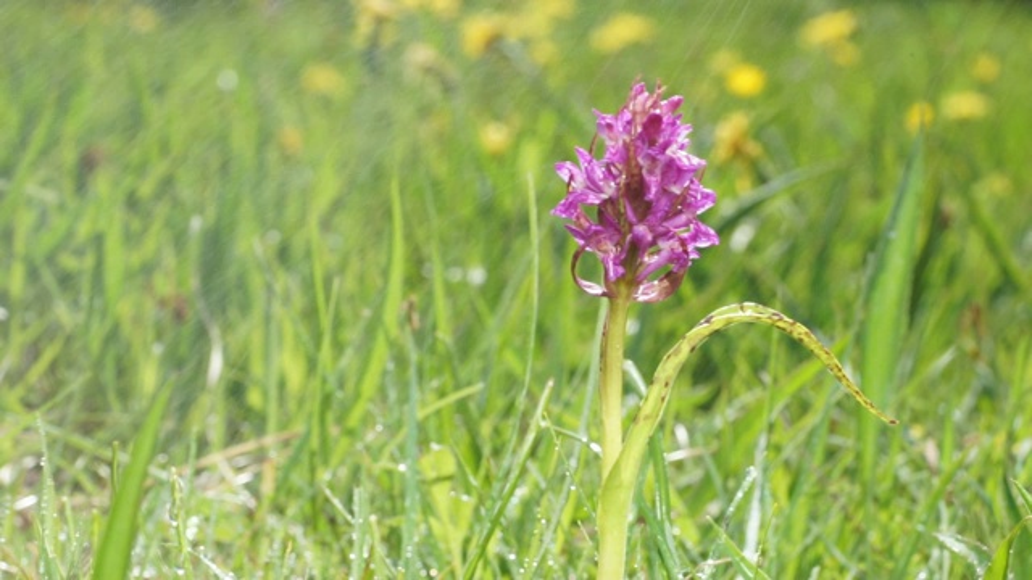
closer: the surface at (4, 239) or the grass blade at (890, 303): The grass blade at (890, 303)
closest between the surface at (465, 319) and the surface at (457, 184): The surface at (465, 319)
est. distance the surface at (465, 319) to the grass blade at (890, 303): 19 centimeters
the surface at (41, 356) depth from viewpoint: 75 centimeters
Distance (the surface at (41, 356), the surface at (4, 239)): 9 centimeters
